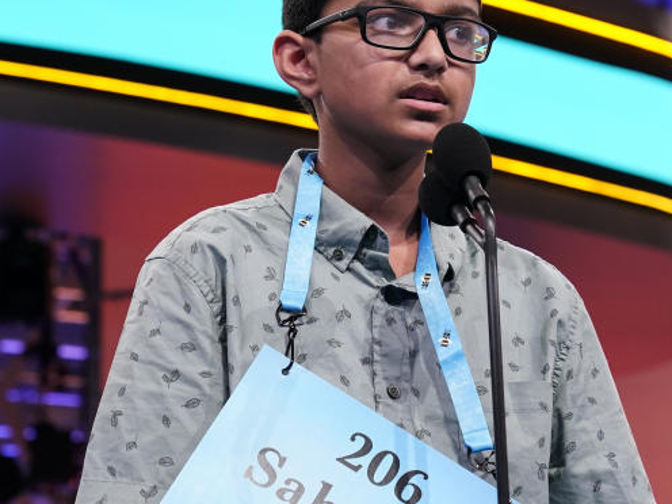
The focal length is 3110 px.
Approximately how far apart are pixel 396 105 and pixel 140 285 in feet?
0.99

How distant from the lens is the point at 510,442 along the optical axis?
297 centimetres

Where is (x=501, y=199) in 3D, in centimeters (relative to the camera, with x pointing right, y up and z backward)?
(41, 13, -767)

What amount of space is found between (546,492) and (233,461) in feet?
1.26

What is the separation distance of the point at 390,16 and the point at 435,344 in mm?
323

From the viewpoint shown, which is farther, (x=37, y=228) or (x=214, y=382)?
(x=37, y=228)

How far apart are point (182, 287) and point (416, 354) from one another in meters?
0.24

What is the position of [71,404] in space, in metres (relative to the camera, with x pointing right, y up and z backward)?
(-1.68, -0.96, -19.71)

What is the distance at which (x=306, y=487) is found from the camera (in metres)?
2.79

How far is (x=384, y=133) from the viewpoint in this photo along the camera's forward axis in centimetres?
304

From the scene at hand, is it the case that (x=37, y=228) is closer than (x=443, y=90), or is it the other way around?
(x=443, y=90)

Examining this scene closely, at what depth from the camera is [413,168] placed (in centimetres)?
321

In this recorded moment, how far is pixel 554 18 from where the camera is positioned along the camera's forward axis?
776cm

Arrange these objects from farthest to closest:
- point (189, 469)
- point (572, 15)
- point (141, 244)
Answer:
1. point (141, 244)
2. point (572, 15)
3. point (189, 469)

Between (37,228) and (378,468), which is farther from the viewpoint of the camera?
(37,228)

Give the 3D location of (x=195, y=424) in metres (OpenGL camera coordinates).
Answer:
(-0.13, -0.16, -2.84)

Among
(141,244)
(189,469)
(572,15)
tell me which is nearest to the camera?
(189,469)

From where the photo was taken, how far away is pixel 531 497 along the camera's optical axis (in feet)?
9.72

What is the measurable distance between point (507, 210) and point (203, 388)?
4915 mm

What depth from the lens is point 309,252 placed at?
3.00 meters

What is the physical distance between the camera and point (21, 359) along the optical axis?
14.6 metres

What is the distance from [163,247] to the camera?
9.91 ft

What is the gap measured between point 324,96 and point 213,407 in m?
0.41
